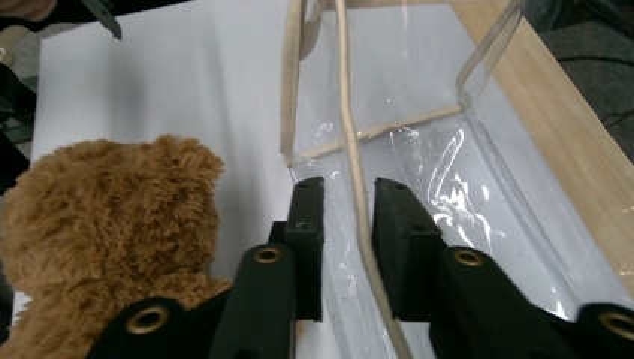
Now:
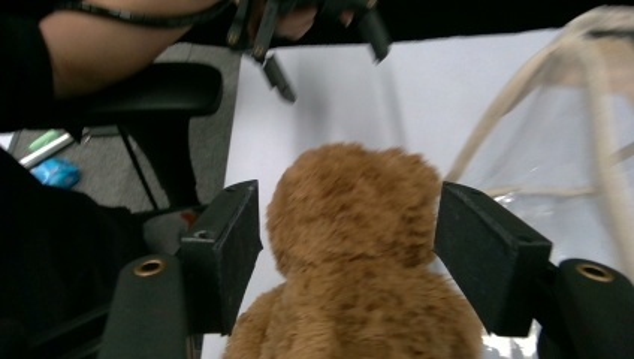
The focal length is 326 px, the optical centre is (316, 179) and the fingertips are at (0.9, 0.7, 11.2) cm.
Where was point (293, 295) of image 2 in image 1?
[12, 340]
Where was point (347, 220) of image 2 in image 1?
[59, 245]
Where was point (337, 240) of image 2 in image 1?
[53, 268]
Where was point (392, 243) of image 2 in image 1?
[125, 258]
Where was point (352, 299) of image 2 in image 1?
[59, 339]
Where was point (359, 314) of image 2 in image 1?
[61, 357]
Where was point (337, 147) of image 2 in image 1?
[67, 151]
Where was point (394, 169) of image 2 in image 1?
[142, 166]
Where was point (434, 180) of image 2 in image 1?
[206, 167]
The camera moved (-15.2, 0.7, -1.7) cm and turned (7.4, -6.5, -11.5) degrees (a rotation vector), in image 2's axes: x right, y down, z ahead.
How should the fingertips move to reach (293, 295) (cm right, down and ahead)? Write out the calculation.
Same point in image 1: (12, 340)
Lens distortion: small
With the camera's turn undone = (12, 340) rotated by (-7.4, 6.5, 11.5) degrees = (32, 317)
Disparity in x = 32 - 293 = -261 px
Pixels from centre = 32 - 316 = -284 px
Depth = (focal length · move right - pixels from centre · move ahead) / disparity = (326 · (-15.2) - (-284) · (-1.7)) / (-261) = (-4955.2 - 482.8) / (-261) = -5438 / (-261) = 20.8 cm
Right of the camera = (x - centre x) · depth / focal length = (293 - 316) · 20.8 / 326 = -1.5 cm
Down from the camera = (y - centre y) · depth / focal length = (295 - 179) · 20.8 / 326 = 7.4 cm
Offset = (right, down, depth) - fingertips = (-1.5, 7.4, 20.8) - (0.9, 0.7, 11.2) = (-2.4, 6.7, 9.6) cm
Between the fingers? no
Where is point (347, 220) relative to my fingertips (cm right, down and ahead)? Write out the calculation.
Same point in image 1: (59, 245)
Lens distortion: small
With the camera's turn undone = (59, 245) rotated by (-7.4, 6.5, 11.5) degrees = (98, 236)
Disparity in x = 98 - 347 = -249 px
Pixels from centre = 98 - 316 = -218 px
Depth = (focal length · move right - pixels from centre · move ahead) / disparity = (326 · (-15.2) - (-218) · (-1.7)) / (-249) = (-4955.2 - 370.6) / (-249) = -5325.8 / (-249) = 21.4 cm
Right of the camera = (x - centre x) · depth / focal length = (347 - 316) · 21.4 / 326 = 2.0 cm
Down from the camera = (y - centre y) · depth / focal length = (220 - 179) · 21.4 / 326 = 2.7 cm
Offset = (right, down, depth) - fingertips = (2.0, 2.7, 21.4) - (0.9, 0.7, 11.2) = (1.1, 2.0, 10.2) cm
Between the fingers? no
